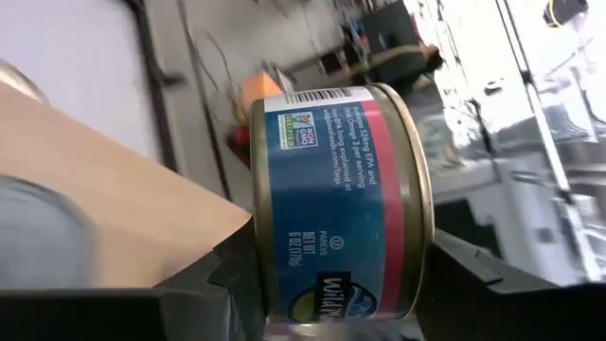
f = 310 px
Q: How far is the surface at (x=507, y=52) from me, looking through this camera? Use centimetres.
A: I'd say 342.9 cm.
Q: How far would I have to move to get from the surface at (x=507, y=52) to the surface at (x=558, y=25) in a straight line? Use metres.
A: About 0.480 m.
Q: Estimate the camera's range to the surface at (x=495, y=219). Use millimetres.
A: 3546 mm from the camera.
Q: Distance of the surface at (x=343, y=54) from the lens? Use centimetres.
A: 317.1 cm, roughly.
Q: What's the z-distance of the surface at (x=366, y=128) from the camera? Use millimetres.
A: It's about 87 mm away.
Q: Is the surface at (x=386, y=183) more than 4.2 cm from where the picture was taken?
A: yes
